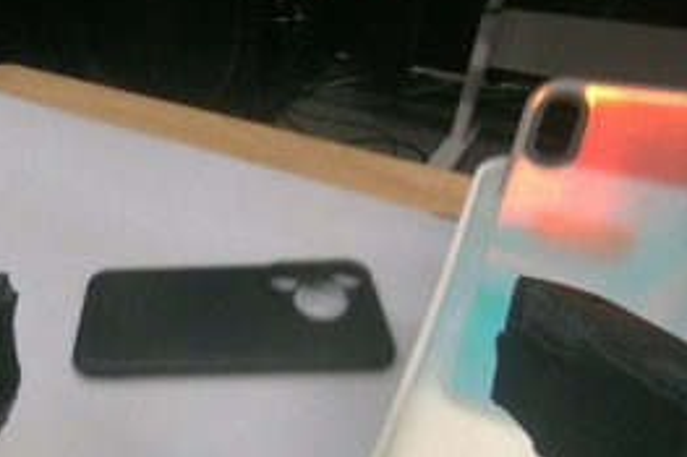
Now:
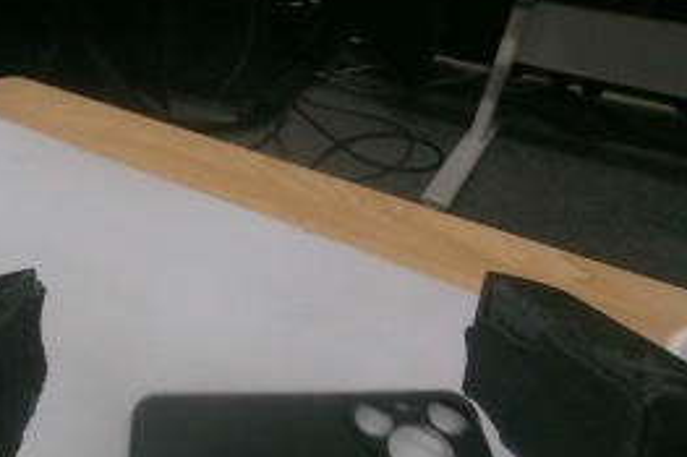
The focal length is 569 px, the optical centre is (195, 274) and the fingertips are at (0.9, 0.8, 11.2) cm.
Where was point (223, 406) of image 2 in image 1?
[163, 277]
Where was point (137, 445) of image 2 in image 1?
[89, 303]
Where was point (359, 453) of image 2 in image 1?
[270, 303]
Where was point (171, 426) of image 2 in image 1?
[119, 291]
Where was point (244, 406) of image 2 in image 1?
[180, 276]
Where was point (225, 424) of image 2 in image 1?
[164, 288]
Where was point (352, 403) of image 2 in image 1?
[269, 272]
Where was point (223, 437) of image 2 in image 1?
[160, 297]
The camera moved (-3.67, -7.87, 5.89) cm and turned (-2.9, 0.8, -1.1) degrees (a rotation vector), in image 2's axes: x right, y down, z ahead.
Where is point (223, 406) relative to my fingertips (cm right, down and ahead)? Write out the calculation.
Same point in image 1: (163, 277)
Lens distortion: small
Corrected for the turn = (163, 277) rotated by (2.9, -0.8, 1.1) degrees = (155, 247)
Shift in y = 247 - 406 = -159 px
Pixels from centre = 247 - 274 = -27 px
Depth = (focal length × move down - pixels from centre × move ahead) / shift = (569 × (-7.87) - (-27) × 5.89) / (-159) = (-4478.03 - (-159.03)) / (-159) = -4319 / (-159) = 27.2 cm
Right of the camera = (x - centre x) × depth / focal length = (223 - 195) × 27.2 / 569 = 1.3 cm
Down from the camera = (y - centre y) × depth / focal length = (406 - 274) × 27.2 / 569 = 6.3 cm
From the fingertips = (right, down, depth) - fingertips = (1.3, 6.3, 27.2) - (0.9, 0.8, 11.2) = (0.4, 5.5, 16.0) cm
Is that point where the fingertips would close? no
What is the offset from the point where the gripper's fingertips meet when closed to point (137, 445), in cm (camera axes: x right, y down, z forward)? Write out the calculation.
Same point in image 1: (89, 303)
Lens distortion: small
Corrected for the turn = (89, 303) rotated by (2.9, -0.8, 1.1) degrees = (81, 272)
Shift in y = 272 - 445 = -173 px
Pixels from centre = 272 - 274 = -2 px
Depth = (focal length × move down - pixels from centre × move ahead) / shift = (569 × (-7.87) - (-2) × 5.89) / (-173) = (-4478.03 - (-11.78)) / (-173) = -4466.25 / (-173) = 25.8 cm
Right of the camera = (x - centre x) × depth / focal length = (137 - 195) × 25.8 / 569 = -2.6 cm
Down from the camera = (y - centre y) × depth / focal length = (445 - 274) × 25.8 / 569 = 7.8 cm
From the fingertips = (right, down, depth) - fingertips = (-2.6, 7.8, 25.8) - (0.9, 0.8, 11.2) = (-3.5, 7.0, 14.6) cm
Is that point where the fingertips would close? no
